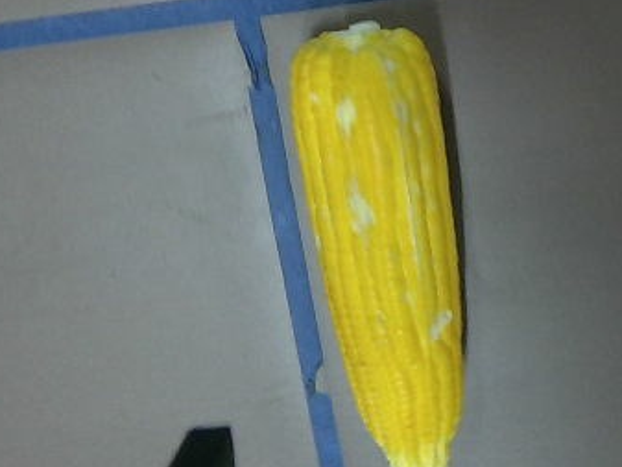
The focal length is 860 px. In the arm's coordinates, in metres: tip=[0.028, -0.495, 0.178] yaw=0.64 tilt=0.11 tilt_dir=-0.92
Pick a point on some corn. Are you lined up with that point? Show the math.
Corn: pixel (370, 137)
Where the gripper would land: (456, 185)
Offset right in the picture ≈ -0.030 m
Offset up in the picture ≈ 0.031 m
Picture right, in the arm's axes = (cos(yaw), sin(yaw)) = (cos(0.64), sin(0.64)) = (0.802, 0.597)
Picture up, in the arm's axes = (-sin(yaw), cos(yaw)) = (-0.597, 0.802)
Move = offset right · picture right + offset up · picture up = -0.030 · (0.802, 0.597) + 0.031 · (-0.597, 0.802) = (-0.043, 0.007) m
New position = tip + move = (0.028, -0.495) + (-0.043, 0.007) = (-0.015, -0.488) m
Distance to move = √((-0.043)² + 0.007²) = 0.044 m
Lined up (within 0.02 m)? 0.044 ≥ 0.02, so no
